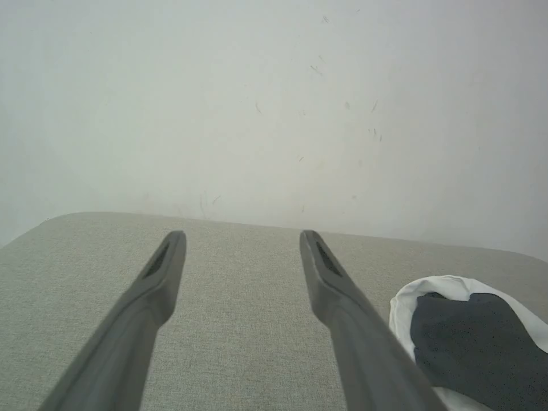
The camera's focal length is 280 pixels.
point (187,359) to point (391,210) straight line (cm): 63.8
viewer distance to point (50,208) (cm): 67.1
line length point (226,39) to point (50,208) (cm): 60.2
